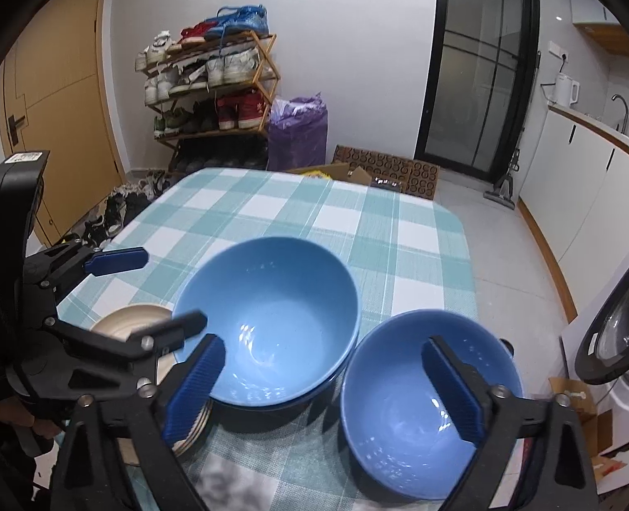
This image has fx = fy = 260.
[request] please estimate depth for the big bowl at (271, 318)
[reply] approximately 29 centimetres
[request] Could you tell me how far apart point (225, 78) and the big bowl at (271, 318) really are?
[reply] approximately 97 centimetres
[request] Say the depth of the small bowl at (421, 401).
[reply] approximately 22 centimetres
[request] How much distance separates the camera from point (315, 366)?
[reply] approximately 24 centimetres
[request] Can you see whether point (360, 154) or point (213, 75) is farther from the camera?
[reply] point (360, 154)
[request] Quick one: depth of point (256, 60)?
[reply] approximately 80 centimetres
